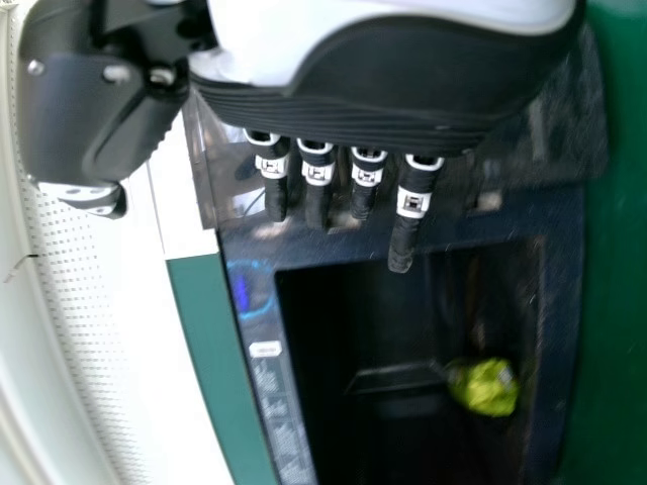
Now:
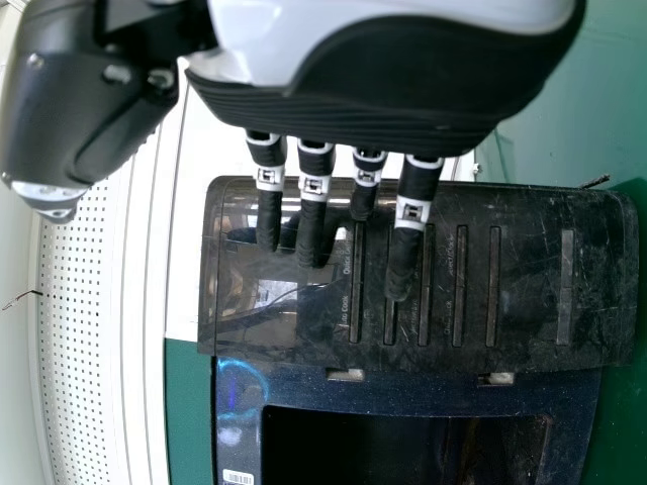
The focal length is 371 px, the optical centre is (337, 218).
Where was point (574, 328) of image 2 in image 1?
[548, 144]
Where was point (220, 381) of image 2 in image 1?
[228, 256]
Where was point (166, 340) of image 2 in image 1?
[168, 261]
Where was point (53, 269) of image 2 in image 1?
[42, 228]
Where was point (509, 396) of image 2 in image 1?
[498, 219]
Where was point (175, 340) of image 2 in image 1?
[178, 259]
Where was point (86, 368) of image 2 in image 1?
[99, 312]
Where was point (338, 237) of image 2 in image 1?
hidden
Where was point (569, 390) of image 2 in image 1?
[555, 209]
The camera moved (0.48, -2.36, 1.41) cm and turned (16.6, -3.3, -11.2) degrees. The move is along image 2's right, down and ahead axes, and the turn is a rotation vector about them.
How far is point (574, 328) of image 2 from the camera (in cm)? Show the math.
Same point in image 1: (548, 144)
Lens distortion: too large to triangulate
Depth by eye ≈ 17.4 cm
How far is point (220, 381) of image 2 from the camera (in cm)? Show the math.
Same point in image 1: (228, 256)
Lens distortion: too large to triangulate
Depth by eye ≈ 21.4 cm
